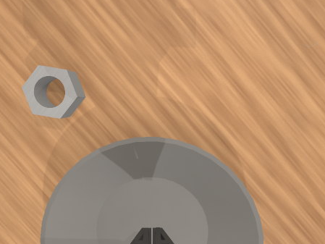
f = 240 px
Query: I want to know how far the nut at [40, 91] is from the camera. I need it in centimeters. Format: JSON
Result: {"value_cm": 16.0}
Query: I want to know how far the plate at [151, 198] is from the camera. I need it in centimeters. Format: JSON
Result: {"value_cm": 17.2}
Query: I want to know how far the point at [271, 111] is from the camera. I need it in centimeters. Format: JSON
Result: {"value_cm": 17.0}
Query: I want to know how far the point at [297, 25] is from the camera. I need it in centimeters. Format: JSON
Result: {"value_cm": 16.4}
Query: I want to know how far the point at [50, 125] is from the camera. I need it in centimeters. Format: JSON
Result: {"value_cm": 17.2}
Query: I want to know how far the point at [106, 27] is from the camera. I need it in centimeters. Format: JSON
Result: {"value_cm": 16.5}
